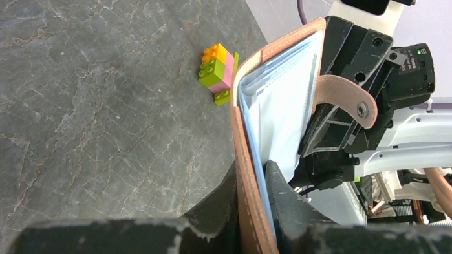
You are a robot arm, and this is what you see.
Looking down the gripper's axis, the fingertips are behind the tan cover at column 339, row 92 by 4.5 centimeters.
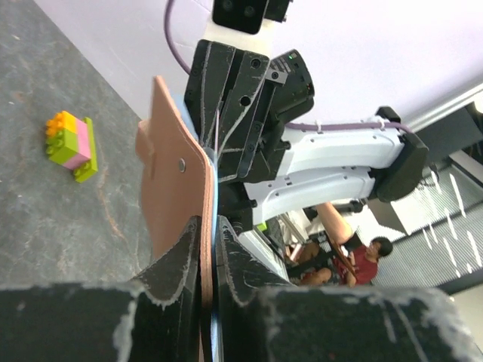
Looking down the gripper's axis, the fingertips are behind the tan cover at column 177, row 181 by 2.8 centimeters.
